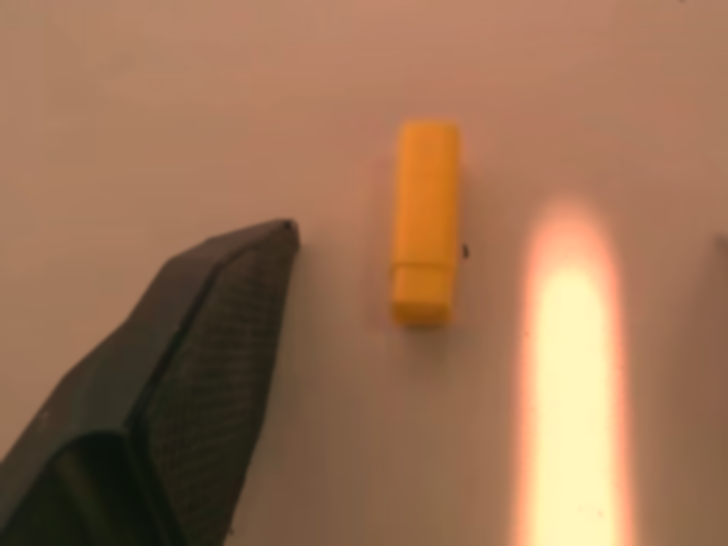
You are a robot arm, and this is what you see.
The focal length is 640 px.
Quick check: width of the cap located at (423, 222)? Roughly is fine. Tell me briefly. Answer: roughly 1 cm
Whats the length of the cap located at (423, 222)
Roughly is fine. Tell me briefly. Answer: Probably 3 cm.
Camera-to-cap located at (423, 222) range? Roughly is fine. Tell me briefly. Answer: Somewhere near 10 cm.
